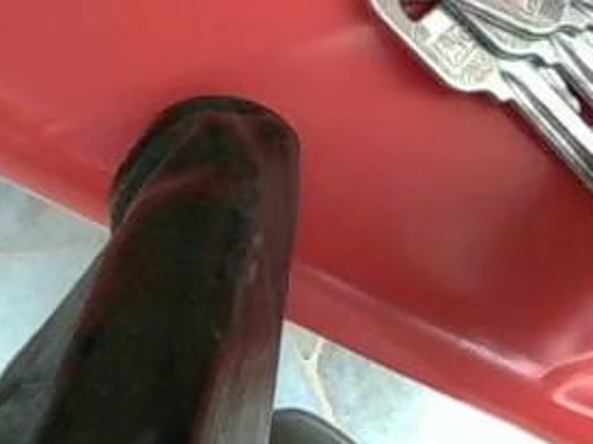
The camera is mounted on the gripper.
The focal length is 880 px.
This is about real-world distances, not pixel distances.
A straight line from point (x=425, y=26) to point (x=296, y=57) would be 0.6 in long.
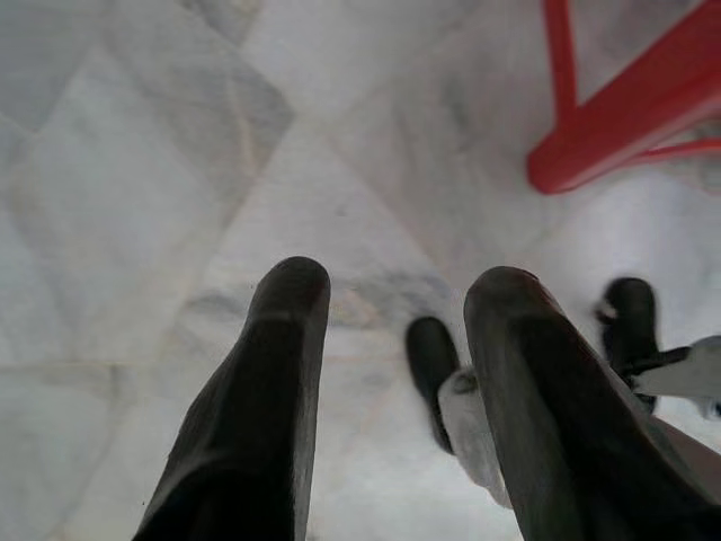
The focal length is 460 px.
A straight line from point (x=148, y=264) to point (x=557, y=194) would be 23.6 in long.
